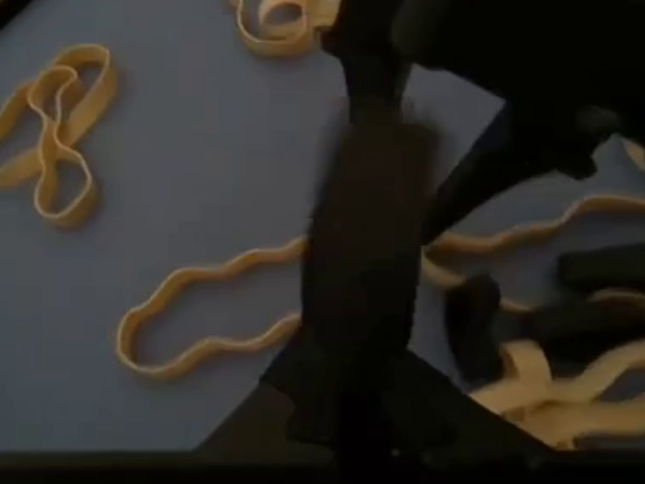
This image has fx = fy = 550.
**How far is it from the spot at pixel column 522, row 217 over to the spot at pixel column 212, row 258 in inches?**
7.4 in

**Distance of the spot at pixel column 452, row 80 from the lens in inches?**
15.2 in

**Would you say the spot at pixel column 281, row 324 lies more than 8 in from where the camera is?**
yes

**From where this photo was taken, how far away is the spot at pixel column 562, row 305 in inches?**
11.2 in

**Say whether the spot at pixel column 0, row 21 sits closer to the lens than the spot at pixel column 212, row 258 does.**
no

